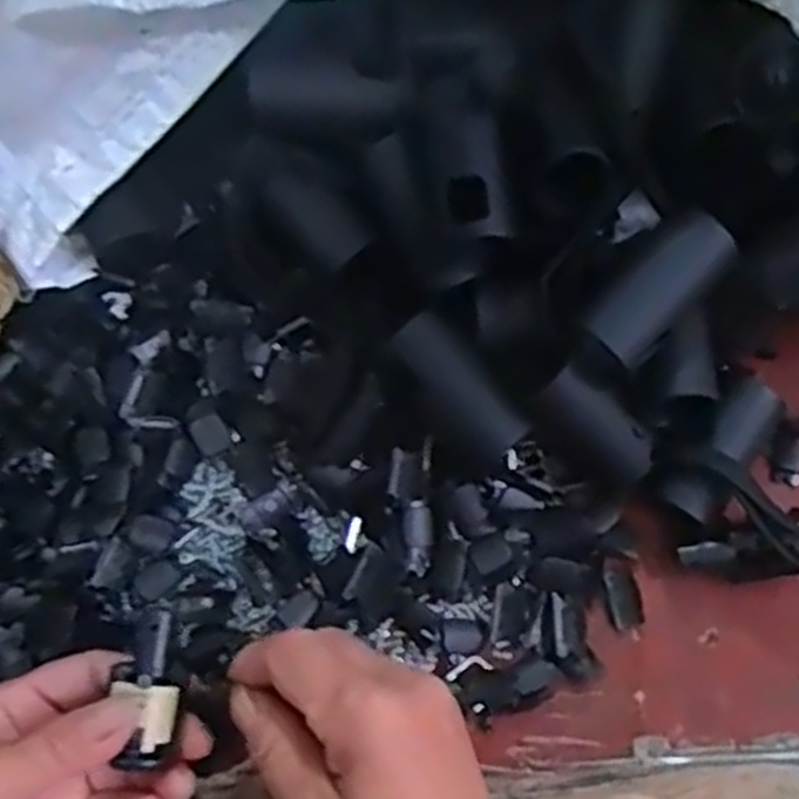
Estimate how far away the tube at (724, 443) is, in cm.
37.6
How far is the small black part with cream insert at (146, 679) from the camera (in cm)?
31.6
